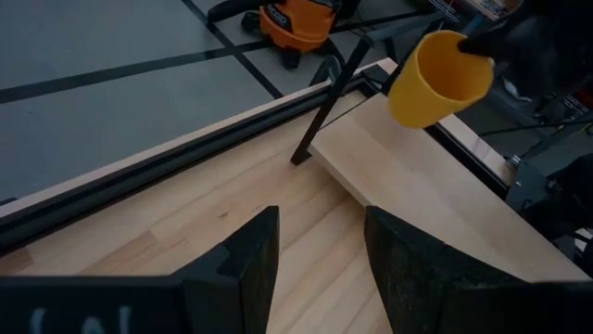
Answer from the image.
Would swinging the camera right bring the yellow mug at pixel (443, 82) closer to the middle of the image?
Yes
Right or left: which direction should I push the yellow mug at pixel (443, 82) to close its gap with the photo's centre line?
Left
